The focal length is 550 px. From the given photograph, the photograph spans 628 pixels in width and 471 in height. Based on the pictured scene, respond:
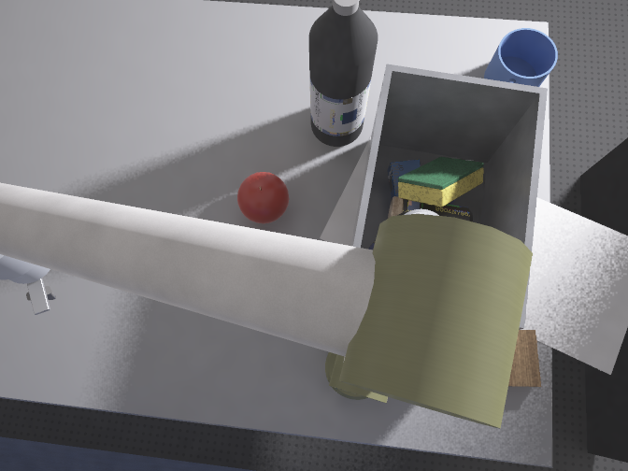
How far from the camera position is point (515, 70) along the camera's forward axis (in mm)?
942

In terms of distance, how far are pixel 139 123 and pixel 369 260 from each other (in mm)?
781

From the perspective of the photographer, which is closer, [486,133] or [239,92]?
[486,133]

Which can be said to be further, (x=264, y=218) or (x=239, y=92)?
(x=239, y=92)

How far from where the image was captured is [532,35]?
888 millimetres

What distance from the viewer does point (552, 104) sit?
1.665m

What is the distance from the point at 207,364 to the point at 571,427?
1054mm

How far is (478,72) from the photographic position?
94.7 cm

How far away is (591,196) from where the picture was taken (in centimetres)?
152.3

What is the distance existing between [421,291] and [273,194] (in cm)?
61.3

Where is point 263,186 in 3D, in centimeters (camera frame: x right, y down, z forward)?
(-7.6, -7.3, 81.5)

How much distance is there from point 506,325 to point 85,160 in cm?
84.6

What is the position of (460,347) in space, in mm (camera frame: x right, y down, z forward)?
(55, 42, 209)

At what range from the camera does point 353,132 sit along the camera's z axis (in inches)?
34.55

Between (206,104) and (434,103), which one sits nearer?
(434,103)

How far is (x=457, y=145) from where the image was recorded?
860 mm

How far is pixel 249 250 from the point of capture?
0.880 feet
